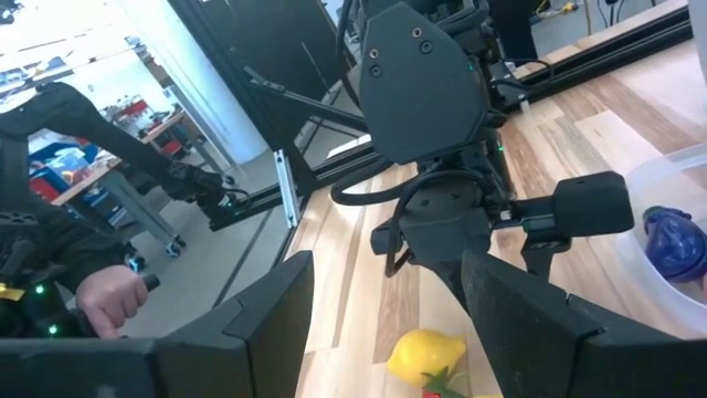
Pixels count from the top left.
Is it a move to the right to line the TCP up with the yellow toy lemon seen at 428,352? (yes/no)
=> yes
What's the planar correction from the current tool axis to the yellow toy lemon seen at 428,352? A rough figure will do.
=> right by 5 cm; down by 15 cm
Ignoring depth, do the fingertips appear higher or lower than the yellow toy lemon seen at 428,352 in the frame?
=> higher
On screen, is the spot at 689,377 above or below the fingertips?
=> below
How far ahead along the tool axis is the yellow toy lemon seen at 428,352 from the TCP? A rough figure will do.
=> about 12 cm
